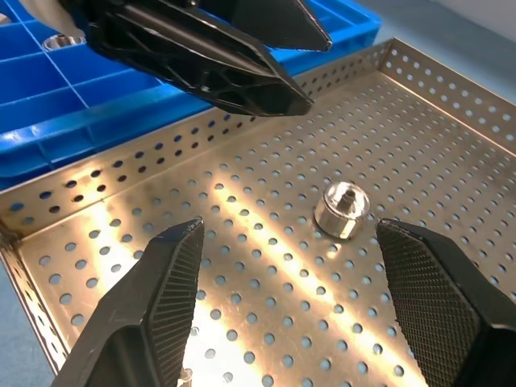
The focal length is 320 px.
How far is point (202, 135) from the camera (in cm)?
25.6
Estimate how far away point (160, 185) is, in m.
0.24
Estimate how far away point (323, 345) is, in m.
0.19
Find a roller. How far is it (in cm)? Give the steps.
Position in the image: (342, 208)
Endpoints: (329, 236), (354, 184)
Size in pixels = sqrt((354 - 329)^2 + (236 - 184)^2) = 58 px
Actual size: about 4.3 cm
Depth = focal length * actual size / size in pixels = 320 * 4.3 / 58 = 23.7 cm
